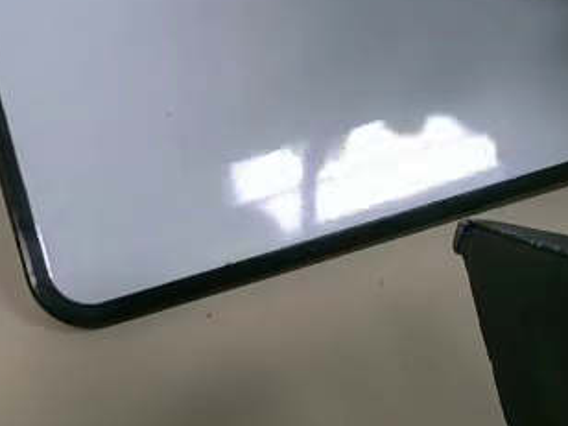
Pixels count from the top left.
Find the depth of point (96, 205). Report lengths in m. Around 0.160 m.
Who is nearer to the camera, point (393, 165) or point (118, 283)? The nearer one is point (118, 283).
How far does the camera sit from point (104, 179)? Report lengths in m. Somewhere near 0.162 m.
How far is point (375, 290) from where the picture was taken? Report lengths in m. It's about 0.174 m away.
What's the distance to point (58, 72) from the camera position? Report lengths in m. Close to 0.164 m.
